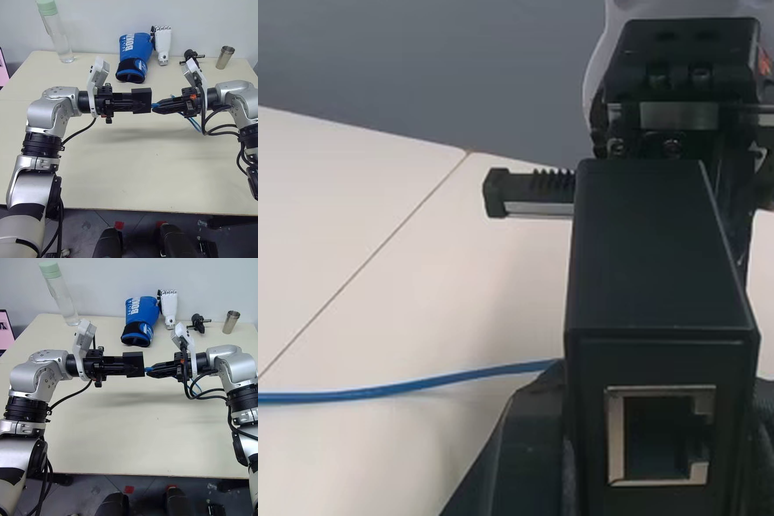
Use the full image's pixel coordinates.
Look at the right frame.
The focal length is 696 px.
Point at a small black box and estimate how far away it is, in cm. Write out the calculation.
Position in the image: (658, 417)
Edges: (567, 408), (748, 408)
Apparent span = 748 - 567 = 181 px
Physical span ≈ 1.9 cm
Distance = focal length × physical span / apparent span = 696 × 1.9 / 181 = 7.3 cm
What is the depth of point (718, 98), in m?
0.151
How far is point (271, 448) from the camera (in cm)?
32.1
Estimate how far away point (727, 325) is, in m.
0.070
